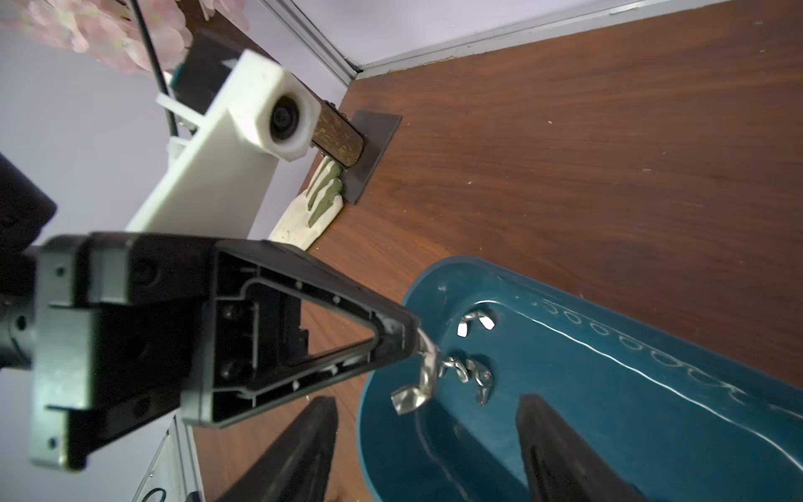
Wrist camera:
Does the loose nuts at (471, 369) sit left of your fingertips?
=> no
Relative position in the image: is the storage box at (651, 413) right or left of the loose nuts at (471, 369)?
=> right
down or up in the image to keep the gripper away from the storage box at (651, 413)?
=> up
